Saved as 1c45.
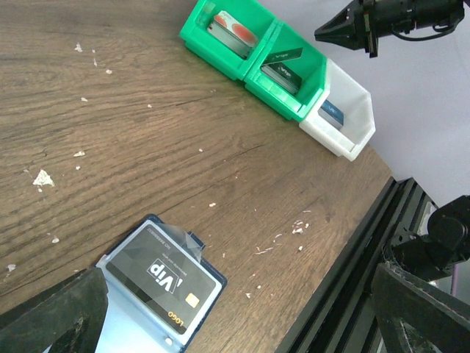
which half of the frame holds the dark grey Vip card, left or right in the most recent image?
left

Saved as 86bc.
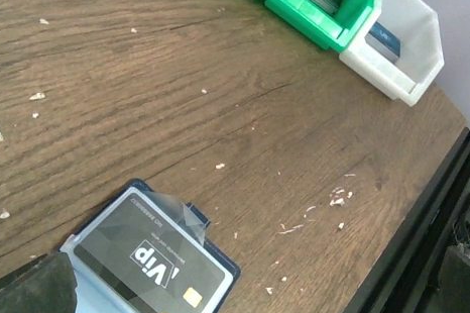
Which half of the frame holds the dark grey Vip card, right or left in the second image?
left

